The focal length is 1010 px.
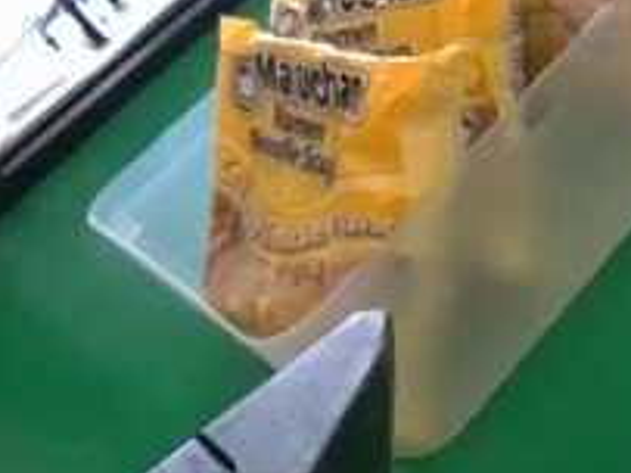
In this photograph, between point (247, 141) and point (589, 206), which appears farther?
point (247, 141)

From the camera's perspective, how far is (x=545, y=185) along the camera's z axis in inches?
11.34

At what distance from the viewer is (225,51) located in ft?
1.247

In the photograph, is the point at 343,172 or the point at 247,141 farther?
the point at 247,141

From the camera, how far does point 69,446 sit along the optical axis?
0.426 metres

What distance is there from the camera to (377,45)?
342mm

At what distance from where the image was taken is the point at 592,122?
0.289 meters

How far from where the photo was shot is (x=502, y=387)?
0.299m

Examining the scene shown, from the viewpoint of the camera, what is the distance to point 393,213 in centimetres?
28.5

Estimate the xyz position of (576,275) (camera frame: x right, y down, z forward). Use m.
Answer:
(0.081, 0.012, 0.304)

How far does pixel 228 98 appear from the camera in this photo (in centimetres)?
37.9

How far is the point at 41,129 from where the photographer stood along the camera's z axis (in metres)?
0.772

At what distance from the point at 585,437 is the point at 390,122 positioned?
0.102 m

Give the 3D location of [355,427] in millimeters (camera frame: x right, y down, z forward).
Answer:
(3, 15, 81)

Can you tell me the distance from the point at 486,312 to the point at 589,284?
0.040 meters

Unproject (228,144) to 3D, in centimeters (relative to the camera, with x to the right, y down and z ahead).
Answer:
(-3.0, -3.4, 38.0)

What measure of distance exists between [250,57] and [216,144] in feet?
0.127

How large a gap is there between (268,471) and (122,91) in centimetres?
71.3

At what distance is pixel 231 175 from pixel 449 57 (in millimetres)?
121

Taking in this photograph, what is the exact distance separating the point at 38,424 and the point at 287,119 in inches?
7.81
